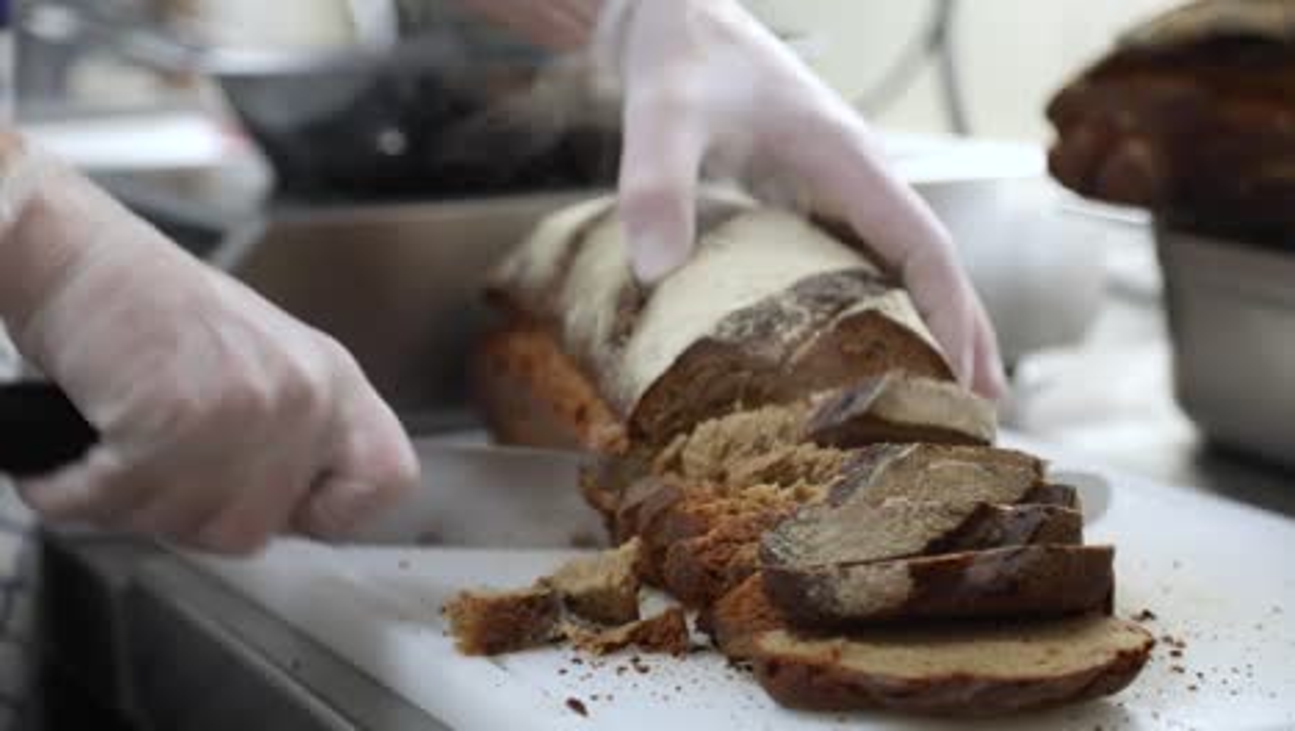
For the knife blade located at (491,499), the width is 0.034 m.
The span of the bread slice located at (933,660) along its longest direction is 0.115 m.
The knife blade located at (491,499) has a depth from the camera of 1.005 m.
The camera is separated from the bread slice located at (933,660) by 0.842 m.
